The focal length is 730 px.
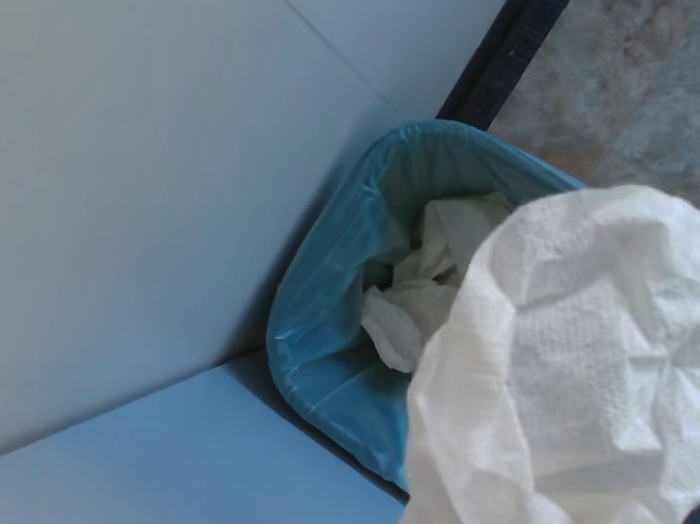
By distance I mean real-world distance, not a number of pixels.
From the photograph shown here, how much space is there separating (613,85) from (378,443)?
50.3cm

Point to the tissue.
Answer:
(574, 387)

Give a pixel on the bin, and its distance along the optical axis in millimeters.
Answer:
(316,325), 585 millimeters

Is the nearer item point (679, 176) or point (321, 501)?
point (321, 501)

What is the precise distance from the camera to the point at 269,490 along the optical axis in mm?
473

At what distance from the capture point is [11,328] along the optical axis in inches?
12.36

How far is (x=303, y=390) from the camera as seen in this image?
0.565 meters

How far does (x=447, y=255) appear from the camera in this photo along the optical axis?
70.1 cm

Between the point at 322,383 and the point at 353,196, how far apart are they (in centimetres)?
15.5

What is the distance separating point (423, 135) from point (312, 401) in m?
0.217

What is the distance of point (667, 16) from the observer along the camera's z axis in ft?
2.632

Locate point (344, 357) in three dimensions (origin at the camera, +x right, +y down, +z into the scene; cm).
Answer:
(-0.5, 8.4, 64.3)

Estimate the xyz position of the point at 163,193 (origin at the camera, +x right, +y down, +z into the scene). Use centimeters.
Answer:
(-9.0, -3.3, 36.0)

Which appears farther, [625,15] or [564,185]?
[625,15]

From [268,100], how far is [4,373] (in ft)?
0.620

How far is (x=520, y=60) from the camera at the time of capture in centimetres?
81.6

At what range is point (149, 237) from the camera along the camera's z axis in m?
0.373

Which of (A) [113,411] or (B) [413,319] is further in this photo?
(B) [413,319]

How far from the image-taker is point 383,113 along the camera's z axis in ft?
1.943
